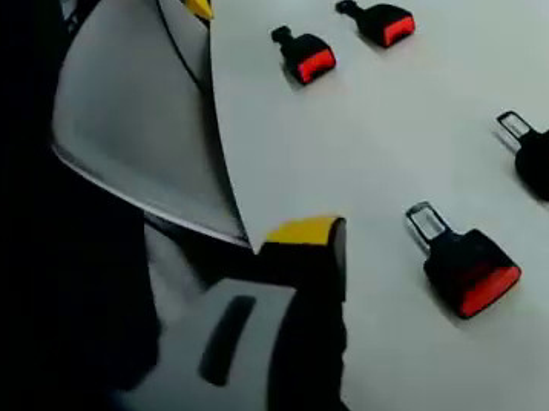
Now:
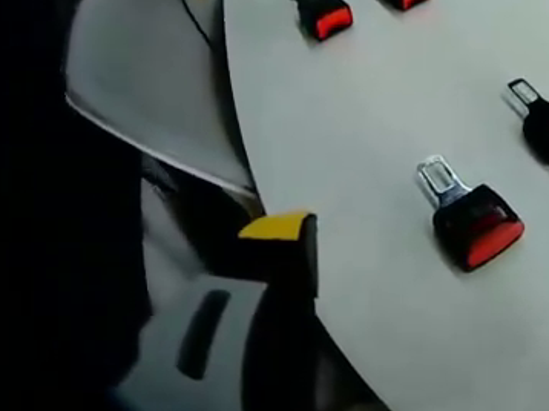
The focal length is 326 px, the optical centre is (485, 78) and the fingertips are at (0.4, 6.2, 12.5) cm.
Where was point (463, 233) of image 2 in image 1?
[457, 281]
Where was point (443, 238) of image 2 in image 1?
[437, 286]
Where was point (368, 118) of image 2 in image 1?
[354, 162]
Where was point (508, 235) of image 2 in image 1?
[503, 281]
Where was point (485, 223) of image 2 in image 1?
[478, 270]
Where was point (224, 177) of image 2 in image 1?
[214, 227]
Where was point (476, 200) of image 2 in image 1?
[467, 246]
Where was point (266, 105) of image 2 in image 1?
[253, 150]
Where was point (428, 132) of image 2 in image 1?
[416, 175]
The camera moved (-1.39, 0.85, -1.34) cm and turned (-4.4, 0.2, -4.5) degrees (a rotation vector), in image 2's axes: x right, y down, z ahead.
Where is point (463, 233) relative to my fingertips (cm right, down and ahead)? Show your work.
Same point in image 1: (457, 281)
Lens distortion: too large to triangulate
Estimated depth: about 19.1 cm
Right of the camera: about -1.3 cm
Down from the camera: about 9.9 cm
From the fingertips = (right, down, depth) - fingertips = (-1.3, 9.9, 19.1) - (0.4, 6.2, 12.5) = (-1.7, 3.7, 6.6) cm
Between the fingers? no
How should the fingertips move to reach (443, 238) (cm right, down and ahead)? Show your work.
Same point in image 1: (437, 286)
Lens distortion: too large to triangulate
Estimated depth: about 19.8 cm
Right of the camera: about -2.8 cm
Down from the camera: about 10.7 cm
From the fingertips = (right, down, depth) - fingertips = (-2.8, 10.7, 19.8) - (0.4, 6.2, 12.5) = (-3.2, 4.5, 7.3) cm
Between the fingers? no
